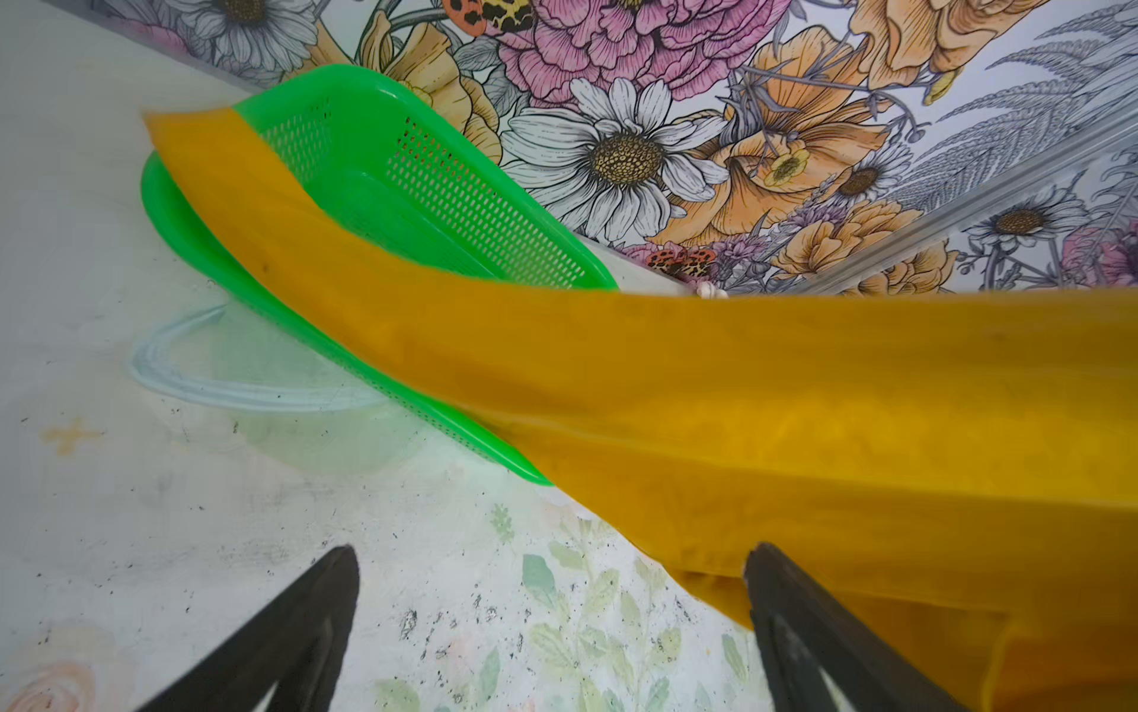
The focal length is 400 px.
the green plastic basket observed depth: 0.42 m
